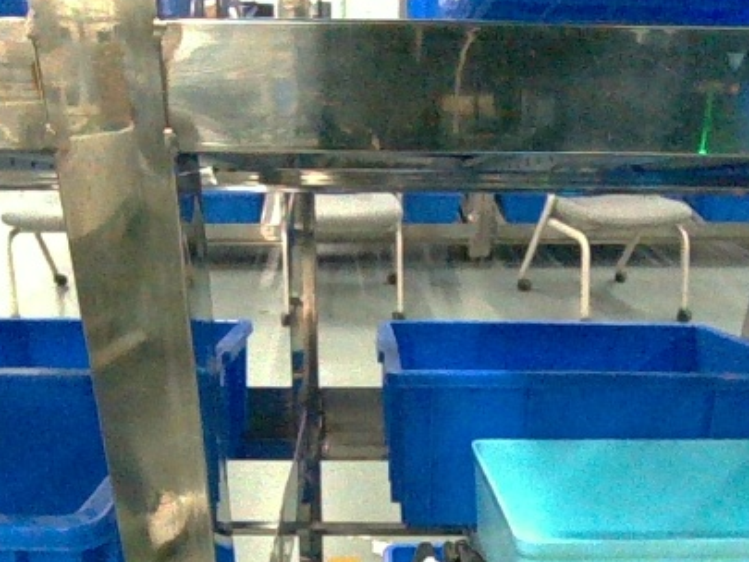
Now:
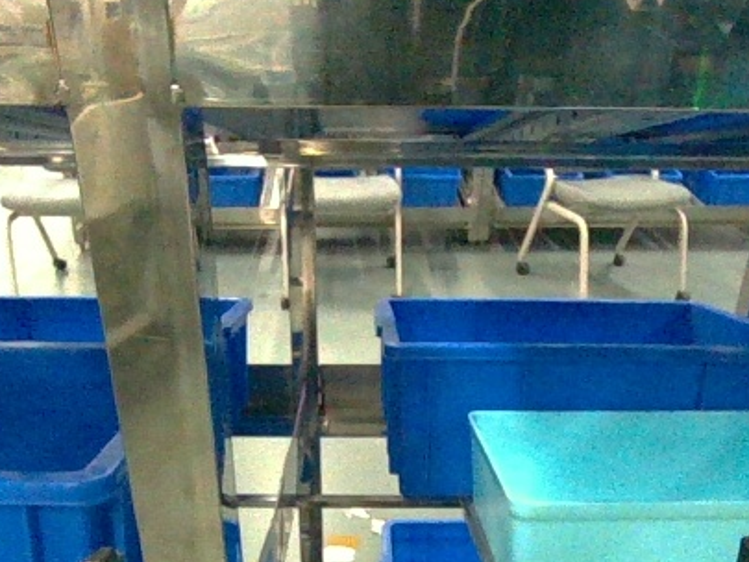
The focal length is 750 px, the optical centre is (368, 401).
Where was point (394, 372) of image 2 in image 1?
[396, 400]
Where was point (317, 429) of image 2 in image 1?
[317, 453]
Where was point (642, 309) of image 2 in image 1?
[647, 333]
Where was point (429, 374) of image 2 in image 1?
[432, 402]
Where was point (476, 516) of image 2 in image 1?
[479, 545]
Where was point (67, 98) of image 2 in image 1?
[53, 143]
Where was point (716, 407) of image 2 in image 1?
[724, 435]
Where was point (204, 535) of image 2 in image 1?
out of view
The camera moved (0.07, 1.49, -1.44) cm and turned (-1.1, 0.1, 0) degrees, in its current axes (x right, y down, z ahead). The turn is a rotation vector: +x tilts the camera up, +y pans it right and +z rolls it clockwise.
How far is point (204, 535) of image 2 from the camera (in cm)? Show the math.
Match in image 1: out of view, so can't triangulate
Estimated depth: about 31.9 cm
